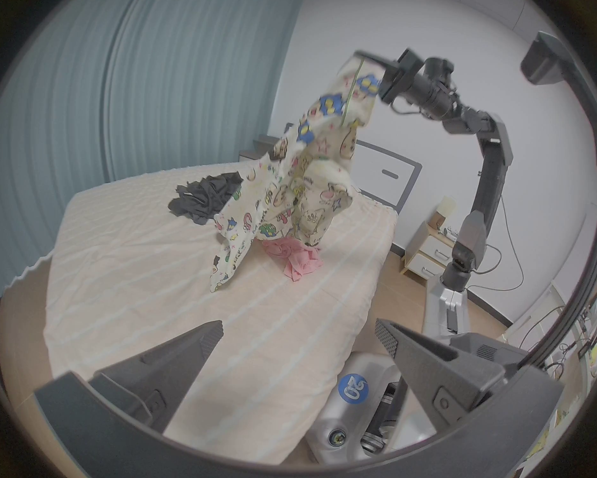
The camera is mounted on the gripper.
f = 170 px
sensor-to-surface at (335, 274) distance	20.3 inches
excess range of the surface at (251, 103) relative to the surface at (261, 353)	47.6 inches
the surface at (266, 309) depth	14.1 inches
